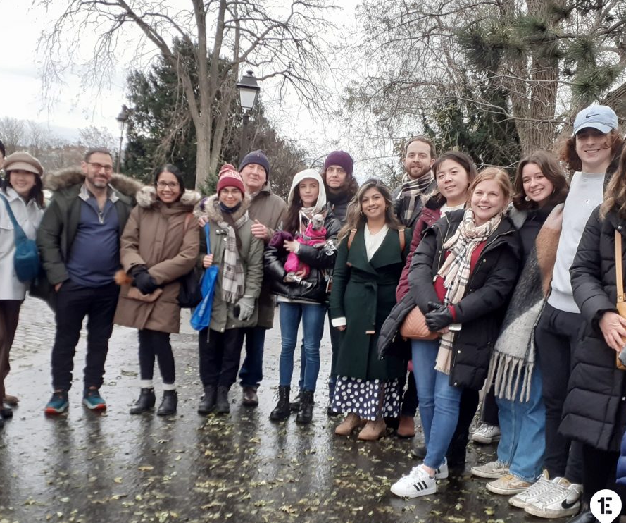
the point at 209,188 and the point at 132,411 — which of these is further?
the point at 209,188

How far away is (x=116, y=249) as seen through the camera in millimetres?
5168

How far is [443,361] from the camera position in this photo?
3.90 meters

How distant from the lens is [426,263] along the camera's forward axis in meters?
4.16

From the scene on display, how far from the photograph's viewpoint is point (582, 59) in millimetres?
5389

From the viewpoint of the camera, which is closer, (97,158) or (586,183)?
(586,183)

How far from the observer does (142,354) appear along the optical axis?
5.27 m

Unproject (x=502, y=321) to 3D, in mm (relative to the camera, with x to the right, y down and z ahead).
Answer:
(1219, 388, 4017)

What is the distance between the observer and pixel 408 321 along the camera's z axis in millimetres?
4123

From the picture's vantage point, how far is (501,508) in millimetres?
3761

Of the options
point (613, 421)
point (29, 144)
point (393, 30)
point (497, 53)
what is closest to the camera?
point (613, 421)

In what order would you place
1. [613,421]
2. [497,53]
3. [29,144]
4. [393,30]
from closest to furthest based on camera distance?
[613,421] → [497,53] → [393,30] → [29,144]

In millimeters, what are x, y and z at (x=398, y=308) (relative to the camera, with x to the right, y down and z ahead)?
(579, 319, 4227)

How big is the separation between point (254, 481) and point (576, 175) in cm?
278

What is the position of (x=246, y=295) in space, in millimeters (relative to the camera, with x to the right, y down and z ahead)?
(-560, 288, 5206)

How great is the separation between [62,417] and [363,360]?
2.53 metres

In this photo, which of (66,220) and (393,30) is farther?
(393,30)

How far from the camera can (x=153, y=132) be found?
2459 centimetres

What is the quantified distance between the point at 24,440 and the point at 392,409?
9.19ft

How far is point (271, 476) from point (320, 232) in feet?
6.50

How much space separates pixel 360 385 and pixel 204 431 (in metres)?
1.29

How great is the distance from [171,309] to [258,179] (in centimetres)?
143

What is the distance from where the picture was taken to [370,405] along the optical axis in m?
4.79
